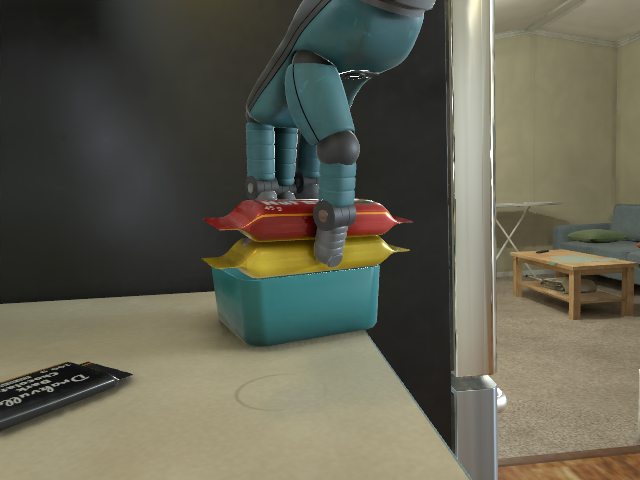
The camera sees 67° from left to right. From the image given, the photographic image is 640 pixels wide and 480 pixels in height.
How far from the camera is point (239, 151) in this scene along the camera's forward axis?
80.4cm

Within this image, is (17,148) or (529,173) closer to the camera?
(17,148)

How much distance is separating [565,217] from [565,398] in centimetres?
397.3

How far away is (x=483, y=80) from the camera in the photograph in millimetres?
835

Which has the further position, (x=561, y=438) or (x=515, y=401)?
(x=515, y=401)

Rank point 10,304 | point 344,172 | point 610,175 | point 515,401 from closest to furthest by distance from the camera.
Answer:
1. point 344,172
2. point 10,304
3. point 515,401
4. point 610,175

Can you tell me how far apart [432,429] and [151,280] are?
614 mm

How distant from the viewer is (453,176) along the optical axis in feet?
2.773

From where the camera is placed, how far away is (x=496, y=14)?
15.654 feet

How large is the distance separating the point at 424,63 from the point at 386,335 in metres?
0.471

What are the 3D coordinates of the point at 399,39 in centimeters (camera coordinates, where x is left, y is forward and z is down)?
(-4.0, 24.4, -10.0)

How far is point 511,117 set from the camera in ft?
18.622

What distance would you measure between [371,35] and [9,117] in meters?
0.741

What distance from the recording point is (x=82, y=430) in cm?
32.3

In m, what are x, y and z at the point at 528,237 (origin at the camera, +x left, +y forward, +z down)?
(-2.495, 5.826, -0.030)

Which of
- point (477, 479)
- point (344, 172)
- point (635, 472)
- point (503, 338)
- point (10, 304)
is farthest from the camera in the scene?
point (503, 338)

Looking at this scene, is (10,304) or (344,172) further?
(10,304)

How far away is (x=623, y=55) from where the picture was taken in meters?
5.645

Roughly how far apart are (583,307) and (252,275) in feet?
15.163

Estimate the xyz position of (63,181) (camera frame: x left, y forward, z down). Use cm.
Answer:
(41.1, 78.0, -9.4)

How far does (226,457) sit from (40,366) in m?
0.271

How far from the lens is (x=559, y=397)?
2.448 metres

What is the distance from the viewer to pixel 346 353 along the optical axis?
45.8 cm
